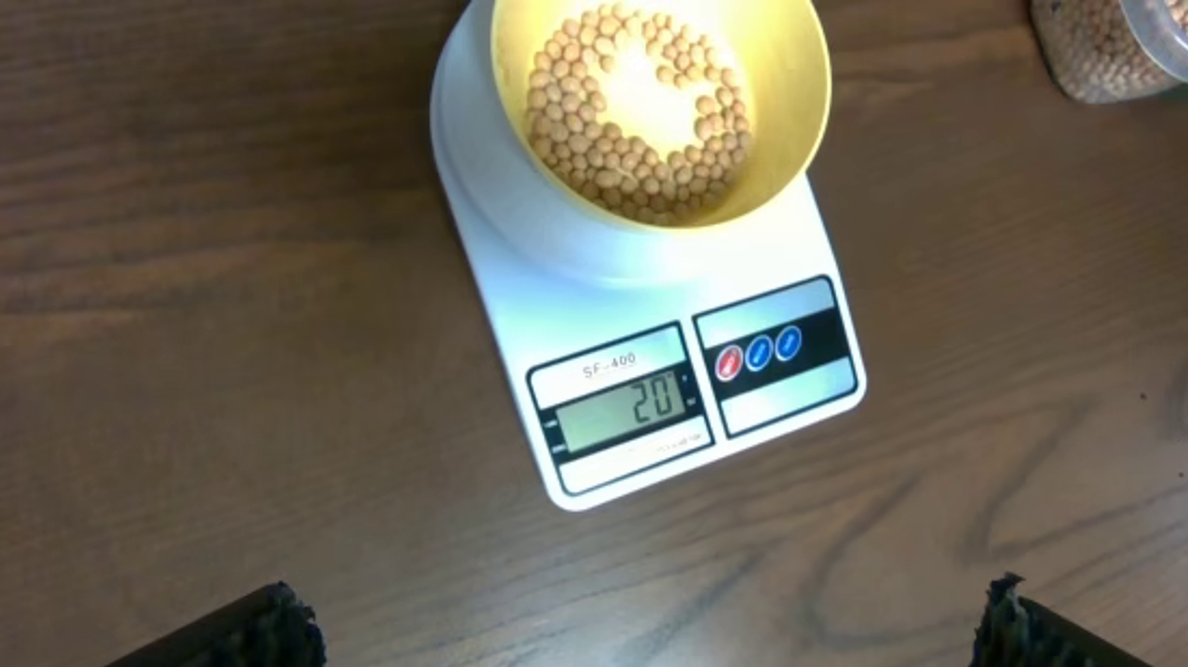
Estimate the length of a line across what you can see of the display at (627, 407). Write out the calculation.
Actual size ≈ 5.0 cm
Opposite edges: (565, 430), (679, 390)
Size in the image = √((679 − 565)² + (430 − 390)²) = 121 px
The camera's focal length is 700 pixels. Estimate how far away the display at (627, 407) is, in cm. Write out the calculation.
Distance from the camera = focal length × actual size ÷ size in the image = 700 × 5.0 ÷ 121 = 28.9 cm
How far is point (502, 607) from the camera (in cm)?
29.1
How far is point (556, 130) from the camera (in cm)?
26.3
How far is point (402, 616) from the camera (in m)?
0.28
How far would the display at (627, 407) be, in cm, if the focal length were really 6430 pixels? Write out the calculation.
Distance from the camera = focal length × actual size ÷ size in the image = 6430 × 5.0 ÷ 121 = 265.7 cm
